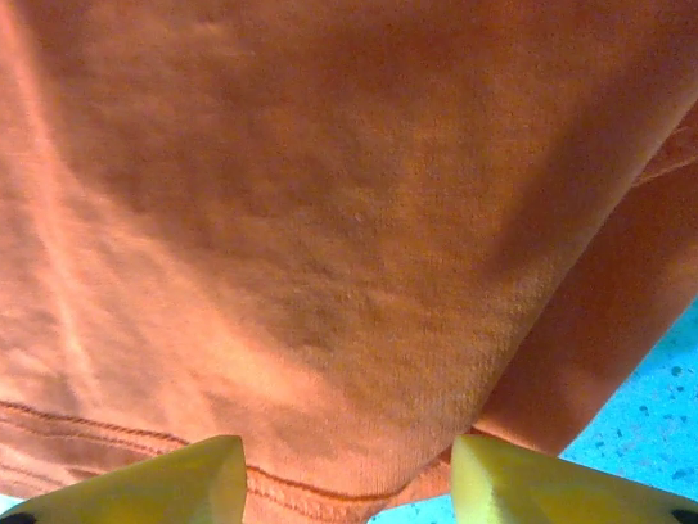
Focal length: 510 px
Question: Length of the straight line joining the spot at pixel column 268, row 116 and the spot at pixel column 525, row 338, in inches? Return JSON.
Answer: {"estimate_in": 3.0}

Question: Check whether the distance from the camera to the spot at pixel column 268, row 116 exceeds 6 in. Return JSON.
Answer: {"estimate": false}

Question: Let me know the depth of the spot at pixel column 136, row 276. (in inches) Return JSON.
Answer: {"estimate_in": 5.0}

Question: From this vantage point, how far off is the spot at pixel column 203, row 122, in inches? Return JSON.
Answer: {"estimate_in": 4.5}

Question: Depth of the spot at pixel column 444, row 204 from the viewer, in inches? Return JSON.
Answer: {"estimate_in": 4.0}

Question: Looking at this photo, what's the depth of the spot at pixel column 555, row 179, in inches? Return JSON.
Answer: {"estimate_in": 3.8}

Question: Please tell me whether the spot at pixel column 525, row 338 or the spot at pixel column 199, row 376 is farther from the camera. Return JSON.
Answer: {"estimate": "spot at pixel column 199, row 376"}

